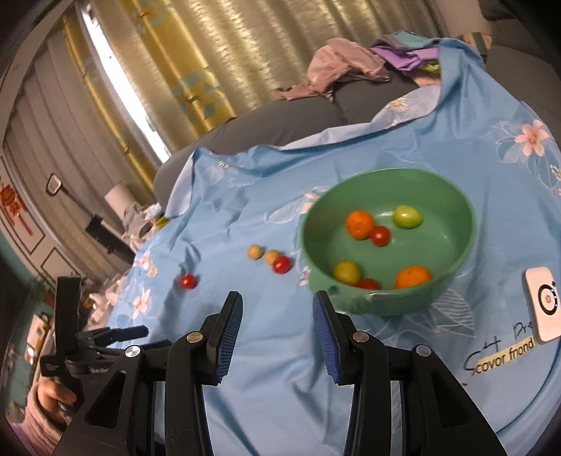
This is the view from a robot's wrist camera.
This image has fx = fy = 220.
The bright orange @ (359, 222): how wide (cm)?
4.0 cm wide.
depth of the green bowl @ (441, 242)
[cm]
The depth is 22.1 cm.
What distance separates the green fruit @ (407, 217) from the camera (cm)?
Its depth is about 26.0 cm.
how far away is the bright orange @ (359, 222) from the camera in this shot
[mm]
It's about 281 mm away.
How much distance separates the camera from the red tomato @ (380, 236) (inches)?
The red tomato @ (380, 236) sits about 10.5 in away.
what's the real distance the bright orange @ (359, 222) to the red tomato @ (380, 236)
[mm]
That's roughly 36 mm.
